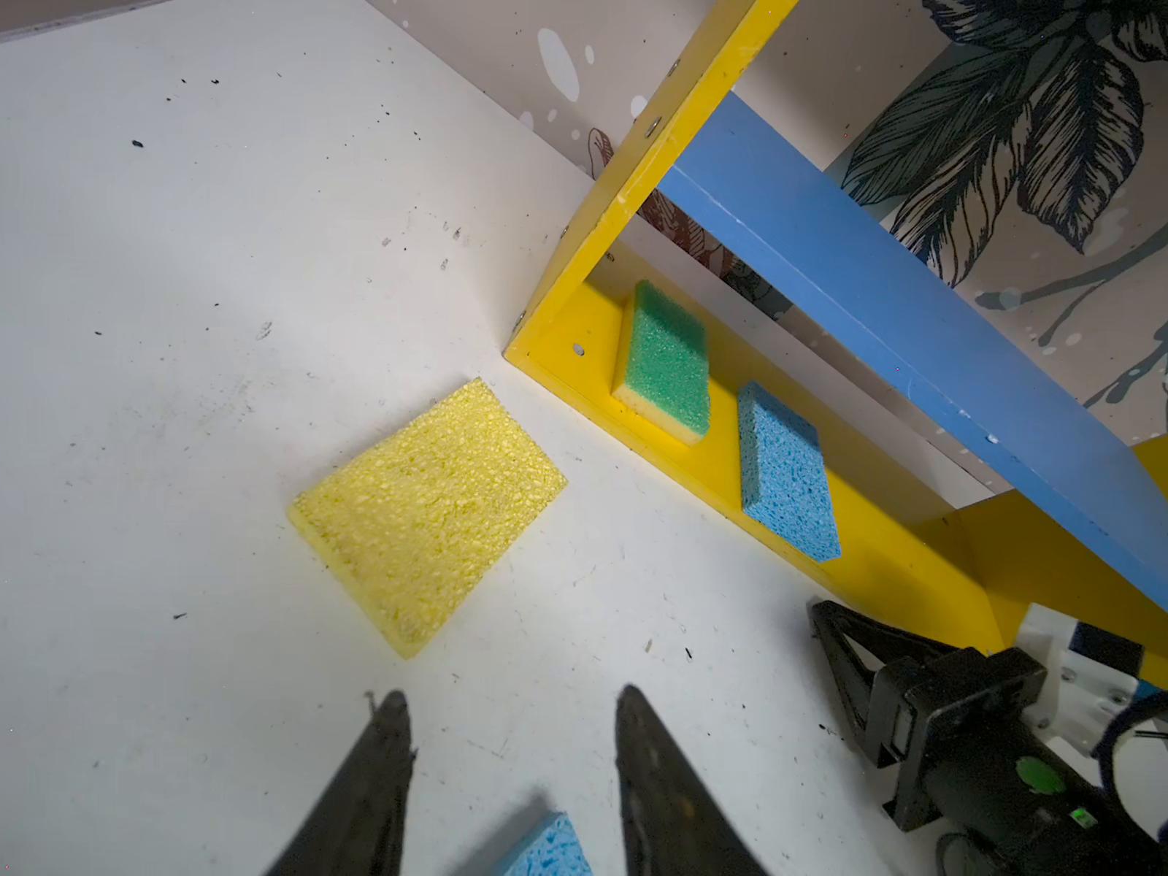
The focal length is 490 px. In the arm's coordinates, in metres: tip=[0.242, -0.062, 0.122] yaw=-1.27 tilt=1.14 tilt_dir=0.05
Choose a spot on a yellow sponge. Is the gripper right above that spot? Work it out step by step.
Yellow sponge: at (414, 518)
Where the gripper would land: (351, 753)
Error right in the picture: about 0.009 m
Error up in the picture: about 0.082 m
Picture right, in the arm's axes = (cos(yaw), sin(yaw)) = (cos(-1.27), sin(-1.27)) = (0.296, -0.955)
Picture up, in the arm's axes = (-sin(yaw), cos(yaw)) = (0.955, 0.296)
Move = error right * picture right + error up * picture up = 0.009 * (0.296, -0.955) + 0.082 * (0.955, 0.296) = (0.081, 0.016) m
Target = tip + move = (0.242, -0.062) + (0.081, 0.016) = (0.323, -0.046) m
Length of the move = sqrt(0.081^2 + 0.016^2) = 0.083 m
Lined up (within 0.02 m)? 0.083 >= 0.02, so no
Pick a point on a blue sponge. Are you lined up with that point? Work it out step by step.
Blue sponge: at (784, 466)
Where the gripper would land: (351, 753)
Error right in the picture: about 0.287 m
Error up in the picture: about 0.175 m
Picture right, in the arm's axes = (cos(yaw), sin(yaw)) = (cos(-1.27), sin(-1.27)) = (0.296, -0.955)
Picture up, in the arm's axes = (-sin(yaw), cos(yaw)) = (0.955, 0.296)
Move = error right * picture right + error up * picture up = 0.287 * (0.296, -0.955) + 0.175 * (0.955, 0.296) = (0.252, -0.222) m
Target = tip + move = (0.242, -0.062) + (0.252, -0.222) = (0.494, -0.284) m
Length of the move = sqrt(0.252^2 + (-0.222)^2) = 0.336 m
Lined up (within 0.02 m)? 0.336 >= 0.02, so no
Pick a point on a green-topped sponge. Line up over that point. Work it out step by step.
Green-topped sponge: at (662, 357)
Where the gripper would land: (351, 753)
Error right in the picture: about 0.174 m
Error up in the picture: about 0.228 m
Picture right, in the arm's axes = (cos(yaw), sin(yaw)) = (cos(-1.27), sin(-1.27)) = (0.296, -0.955)
Picture up, in the arm's axes = (-sin(yaw), cos(yaw)) = (0.955, 0.296)
Move = error right * picture right + error up * picture up = 0.174 * (0.296, -0.955) + 0.228 * (0.955, 0.296) = (0.269, -0.099) m
Target = tip + move = (0.242, -0.062) + (0.269, -0.099) = (0.511, -0.161) m
Length of the move = sqrt(0.269^2 + (-0.099)^2) = 0.287 m
Lined up to begin with (within 0.02 m)? 0.287 >= 0.02, so no
